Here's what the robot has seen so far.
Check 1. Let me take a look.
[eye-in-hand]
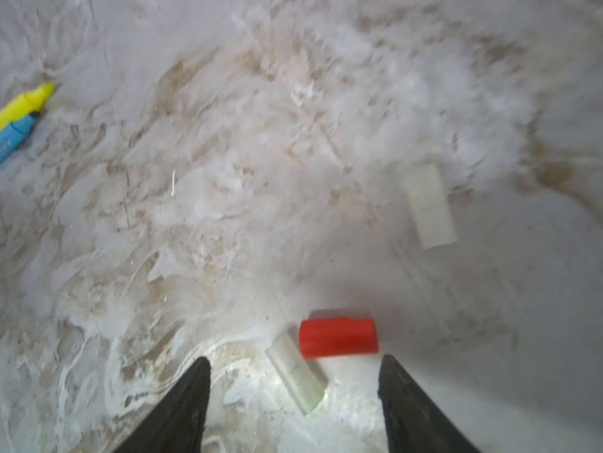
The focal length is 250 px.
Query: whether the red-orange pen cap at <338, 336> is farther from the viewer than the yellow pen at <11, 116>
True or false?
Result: false
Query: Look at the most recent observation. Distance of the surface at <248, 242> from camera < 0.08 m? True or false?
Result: false
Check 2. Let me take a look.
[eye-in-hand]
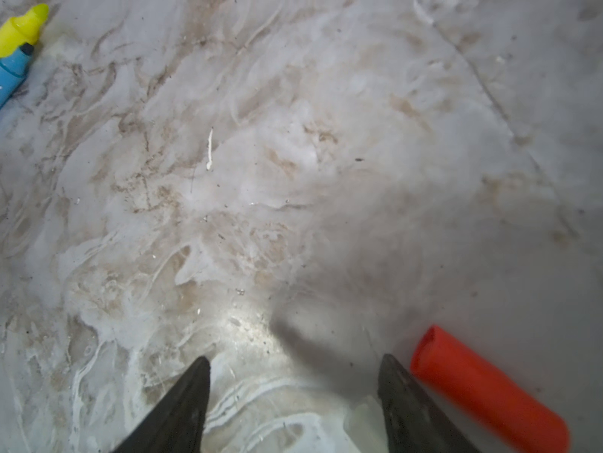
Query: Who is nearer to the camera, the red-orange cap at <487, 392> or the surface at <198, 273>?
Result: the red-orange cap at <487, 392>
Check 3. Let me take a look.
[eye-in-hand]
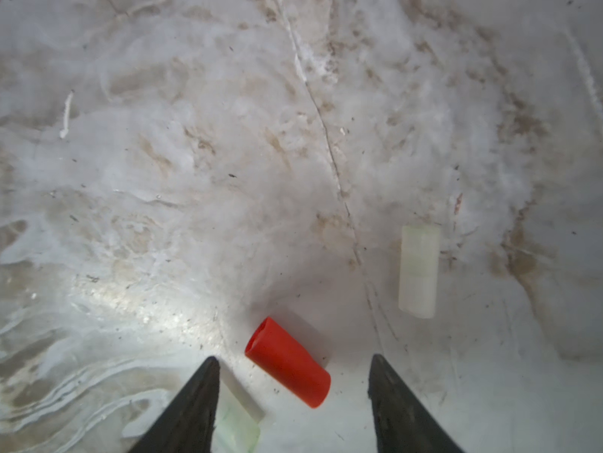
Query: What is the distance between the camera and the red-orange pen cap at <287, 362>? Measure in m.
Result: 0.110 m
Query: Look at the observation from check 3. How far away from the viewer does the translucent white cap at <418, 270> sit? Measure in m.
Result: 0.119 m
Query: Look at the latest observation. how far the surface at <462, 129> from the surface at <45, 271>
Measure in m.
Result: 0.198 m
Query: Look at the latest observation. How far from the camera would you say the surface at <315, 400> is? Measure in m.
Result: 0.112 m
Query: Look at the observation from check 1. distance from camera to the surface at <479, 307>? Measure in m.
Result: 0.121 m
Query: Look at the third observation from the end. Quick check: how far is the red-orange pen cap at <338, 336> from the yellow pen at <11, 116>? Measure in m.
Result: 0.338 m
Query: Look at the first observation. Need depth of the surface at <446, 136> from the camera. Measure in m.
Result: 0.130 m
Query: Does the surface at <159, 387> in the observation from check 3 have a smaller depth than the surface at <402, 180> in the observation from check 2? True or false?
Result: false
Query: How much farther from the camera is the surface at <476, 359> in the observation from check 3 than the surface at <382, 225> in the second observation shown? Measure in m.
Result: 0.029 m
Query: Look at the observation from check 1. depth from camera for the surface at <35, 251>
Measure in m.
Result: 0.221 m
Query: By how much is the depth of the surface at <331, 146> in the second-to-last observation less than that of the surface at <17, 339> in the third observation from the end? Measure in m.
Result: 0.116 m
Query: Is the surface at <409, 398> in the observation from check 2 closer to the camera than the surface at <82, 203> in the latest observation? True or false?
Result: true
